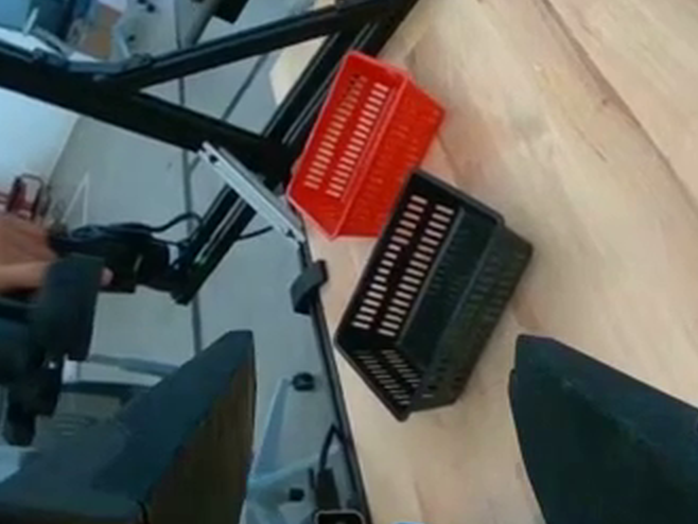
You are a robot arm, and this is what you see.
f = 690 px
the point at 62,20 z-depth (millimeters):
4854
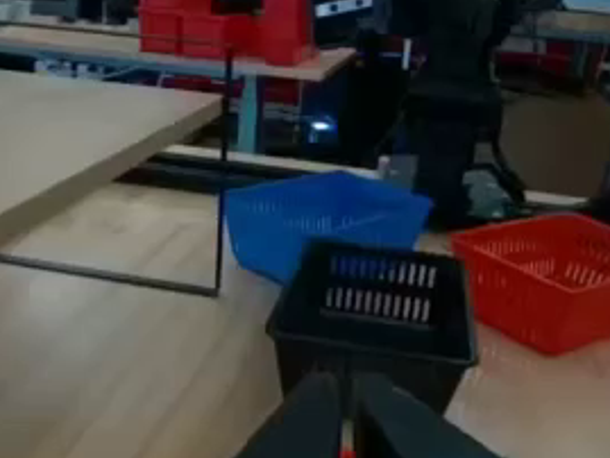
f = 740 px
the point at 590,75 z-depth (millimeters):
2612
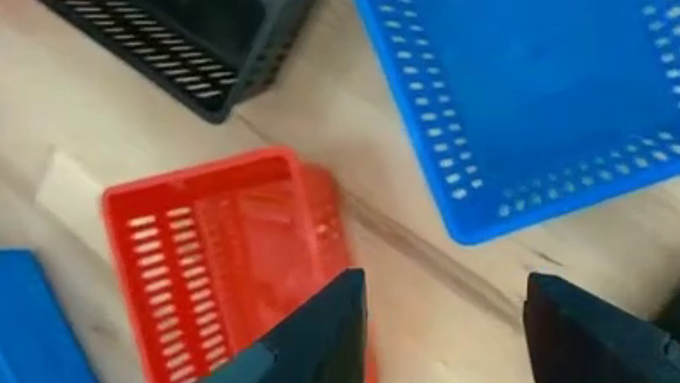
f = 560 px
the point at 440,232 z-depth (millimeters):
288
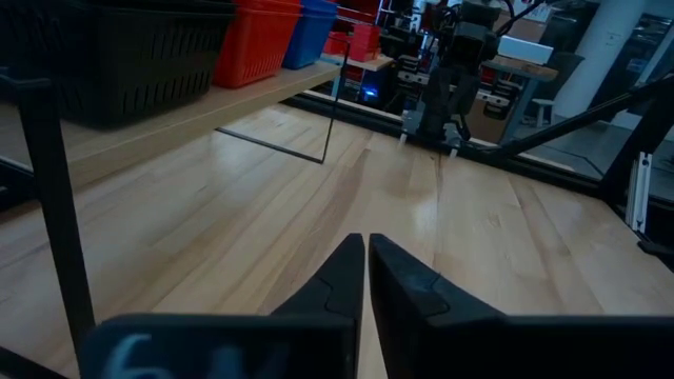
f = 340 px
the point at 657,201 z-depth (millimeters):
664
